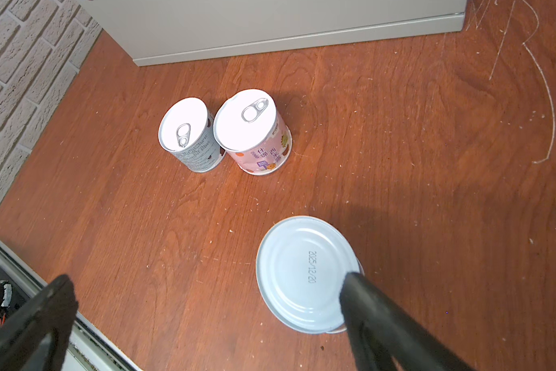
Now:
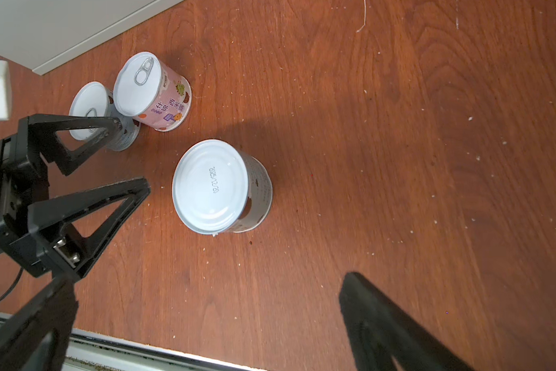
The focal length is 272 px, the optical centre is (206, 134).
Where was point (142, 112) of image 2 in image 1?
[242, 151]
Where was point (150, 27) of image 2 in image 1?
[262, 61]
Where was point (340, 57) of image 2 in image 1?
[500, 184]
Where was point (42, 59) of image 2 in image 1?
[147, 53]
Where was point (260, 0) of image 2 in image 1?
[401, 79]
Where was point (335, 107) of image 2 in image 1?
[479, 241]
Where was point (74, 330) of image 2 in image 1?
[96, 331]
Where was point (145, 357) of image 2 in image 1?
out of view
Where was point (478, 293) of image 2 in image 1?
out of view
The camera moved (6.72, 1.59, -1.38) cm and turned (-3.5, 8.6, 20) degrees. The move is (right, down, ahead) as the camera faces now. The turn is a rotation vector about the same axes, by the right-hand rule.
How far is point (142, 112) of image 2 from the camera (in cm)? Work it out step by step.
In image 1: (242, 151)
Lens distortion: small
Corrected for the turn = (242, 151) rotated by (3.5, -8.6, -20) degrees = (202, 128)
Parallax in x = 202 - 142 = 60 px
Pixels from centre = 202 - 206 = -4 px
Depth = (focal length × move right - pixels from centre × move ahead) / parallax = (272 × 6.72 - (-4) × (-1.38)) / 60 = (1827.84 - 5.52) / 60 = 1822.32 / 60 = 30.4 cm
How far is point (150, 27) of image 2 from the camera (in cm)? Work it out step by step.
In image 1: (262, 61)
Lens distortion: small, but non-square pixels can throw off triangulation
Depth ≈ 42.7 cm
